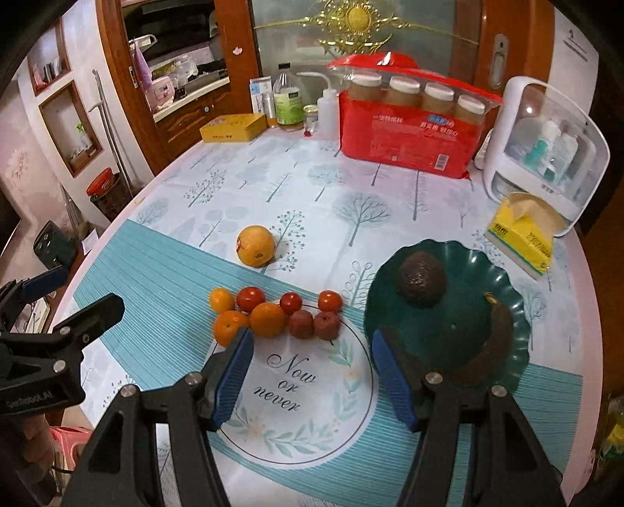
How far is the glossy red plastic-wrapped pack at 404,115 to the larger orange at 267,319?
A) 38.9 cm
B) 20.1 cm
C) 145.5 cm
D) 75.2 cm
A)
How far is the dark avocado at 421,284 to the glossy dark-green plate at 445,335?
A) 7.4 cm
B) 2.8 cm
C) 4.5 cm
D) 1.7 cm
A)
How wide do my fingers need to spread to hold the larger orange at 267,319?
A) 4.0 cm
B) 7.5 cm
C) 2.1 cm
A)
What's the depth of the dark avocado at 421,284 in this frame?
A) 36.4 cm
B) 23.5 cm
B)
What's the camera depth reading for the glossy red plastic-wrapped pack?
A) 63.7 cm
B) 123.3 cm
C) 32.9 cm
C)
